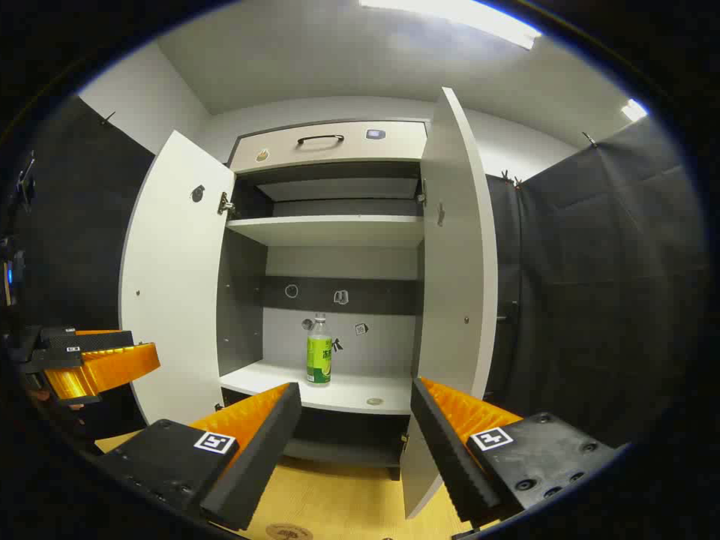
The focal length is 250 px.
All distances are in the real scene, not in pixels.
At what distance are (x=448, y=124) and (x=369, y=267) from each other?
1.670 feet

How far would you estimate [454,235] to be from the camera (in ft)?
0.913

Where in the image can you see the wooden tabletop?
(349,495)

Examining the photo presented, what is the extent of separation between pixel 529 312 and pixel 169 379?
1290 millimetres

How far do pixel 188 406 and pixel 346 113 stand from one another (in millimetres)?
2053

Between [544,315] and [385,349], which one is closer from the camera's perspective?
[385,349]

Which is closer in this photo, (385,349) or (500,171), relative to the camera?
(385,349)

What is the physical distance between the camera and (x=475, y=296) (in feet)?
0.680

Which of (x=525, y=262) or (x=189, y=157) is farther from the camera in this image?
(x=525, y=262)

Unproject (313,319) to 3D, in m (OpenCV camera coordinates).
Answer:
(-0.141, 0.168, 0.698)

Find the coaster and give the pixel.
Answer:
(289,532)

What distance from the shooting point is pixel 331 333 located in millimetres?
690

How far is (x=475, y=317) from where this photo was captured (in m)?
0.201

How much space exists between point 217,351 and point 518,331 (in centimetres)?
119.5

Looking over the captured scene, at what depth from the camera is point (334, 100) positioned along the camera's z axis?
1.501 metres

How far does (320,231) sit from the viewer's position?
573 millimetres

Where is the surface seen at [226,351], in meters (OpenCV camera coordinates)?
(-0.335, 0.232, 0.506)

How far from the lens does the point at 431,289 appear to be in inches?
15.18

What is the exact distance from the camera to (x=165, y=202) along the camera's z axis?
0.309m
